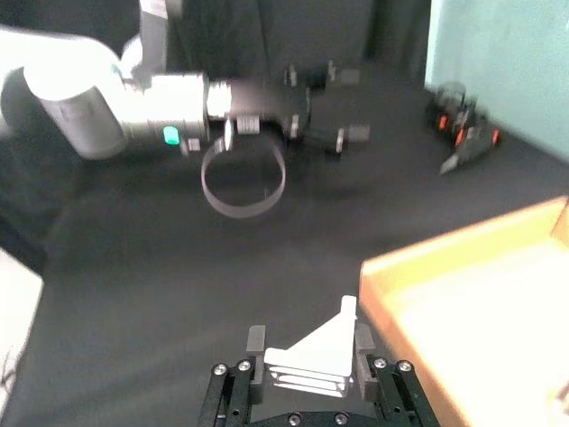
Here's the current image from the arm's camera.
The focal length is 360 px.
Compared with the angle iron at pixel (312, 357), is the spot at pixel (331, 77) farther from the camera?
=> Yes.
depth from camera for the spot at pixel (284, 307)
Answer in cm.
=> 29.3
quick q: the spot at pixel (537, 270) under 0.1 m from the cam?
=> No.
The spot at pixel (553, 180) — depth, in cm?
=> 39.5
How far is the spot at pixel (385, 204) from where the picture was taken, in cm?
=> 38.6
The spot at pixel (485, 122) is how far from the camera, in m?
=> 0.434
